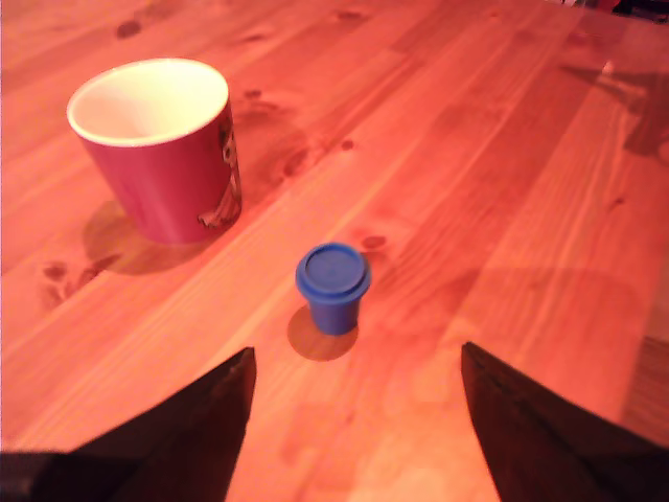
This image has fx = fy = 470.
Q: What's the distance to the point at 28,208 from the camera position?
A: 31.2cm
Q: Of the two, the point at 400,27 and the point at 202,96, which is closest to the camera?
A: The point at 202,96
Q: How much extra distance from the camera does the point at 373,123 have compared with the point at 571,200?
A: 6.2cm
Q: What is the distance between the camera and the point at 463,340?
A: 24.3cm
